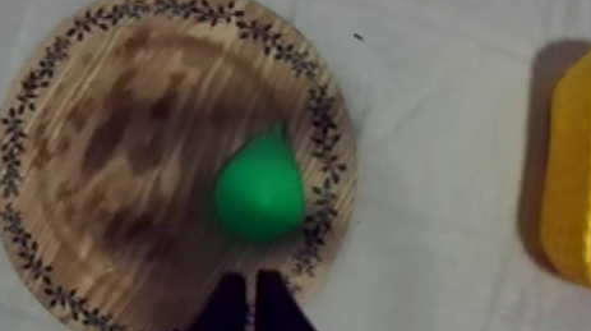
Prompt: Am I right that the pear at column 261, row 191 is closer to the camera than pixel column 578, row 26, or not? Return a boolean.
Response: true

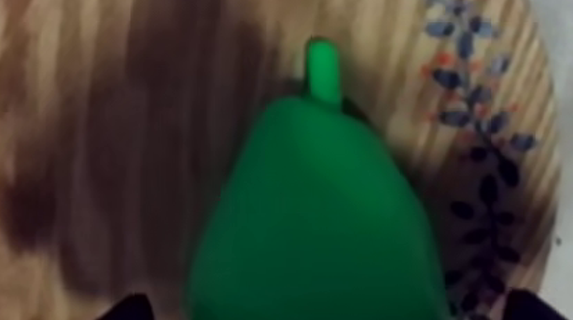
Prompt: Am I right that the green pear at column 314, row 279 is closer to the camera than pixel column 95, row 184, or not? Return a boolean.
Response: true

